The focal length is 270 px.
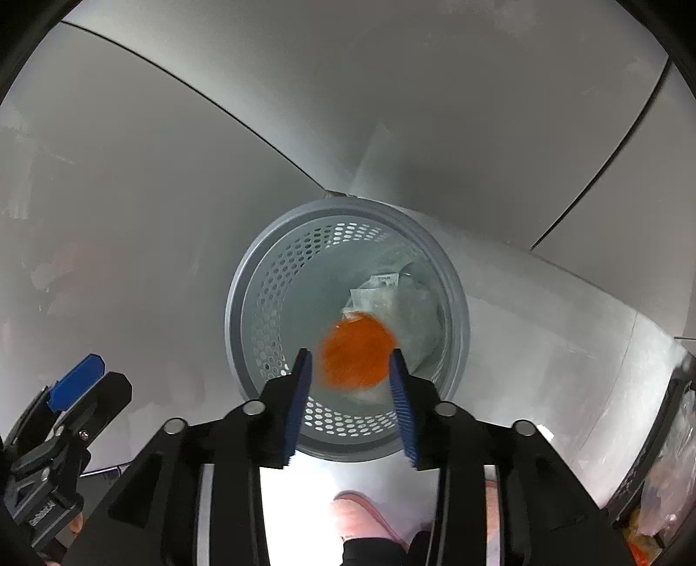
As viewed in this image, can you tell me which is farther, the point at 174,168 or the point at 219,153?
the point at 219,153

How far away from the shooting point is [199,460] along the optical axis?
0.207ft

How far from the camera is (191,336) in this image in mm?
322

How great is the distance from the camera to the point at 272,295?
355 mm

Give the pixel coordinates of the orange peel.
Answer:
(355, 351)

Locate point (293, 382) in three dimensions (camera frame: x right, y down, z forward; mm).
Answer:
(-21, 33, 98)

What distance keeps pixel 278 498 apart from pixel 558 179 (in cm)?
82.8

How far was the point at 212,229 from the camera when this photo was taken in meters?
0.29

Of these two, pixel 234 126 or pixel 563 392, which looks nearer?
pixel 234 126

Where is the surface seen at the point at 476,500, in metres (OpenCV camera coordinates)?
(0.029, 0.047, 0.043)

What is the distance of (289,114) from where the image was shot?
0.712 feet

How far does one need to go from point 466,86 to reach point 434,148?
0.09m

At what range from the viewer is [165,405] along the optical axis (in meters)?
0.31

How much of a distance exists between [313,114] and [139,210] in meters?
0.20

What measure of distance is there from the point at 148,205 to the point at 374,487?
2.015 feet

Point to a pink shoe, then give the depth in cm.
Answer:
(361,510), 43.4 cm

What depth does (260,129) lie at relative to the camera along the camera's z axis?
0.865ft

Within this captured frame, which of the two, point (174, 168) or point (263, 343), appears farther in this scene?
point (263, 343)

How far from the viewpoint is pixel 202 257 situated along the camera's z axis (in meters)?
0.30
